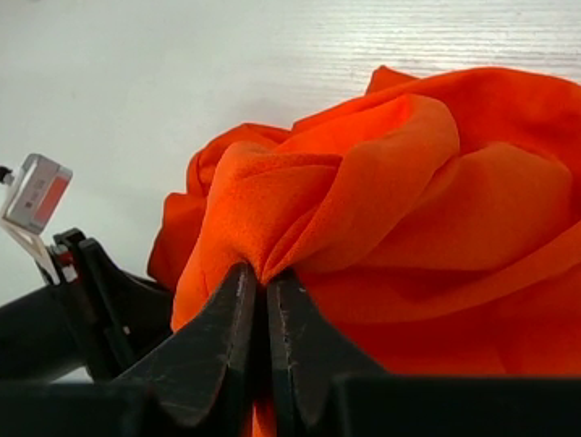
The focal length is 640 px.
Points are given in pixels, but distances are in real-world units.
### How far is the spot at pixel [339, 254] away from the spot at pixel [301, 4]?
around 36.6 centimeters

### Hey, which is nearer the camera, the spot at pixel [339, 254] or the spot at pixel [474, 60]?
the spot at pixel [339, 254]

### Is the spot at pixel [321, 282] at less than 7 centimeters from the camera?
no

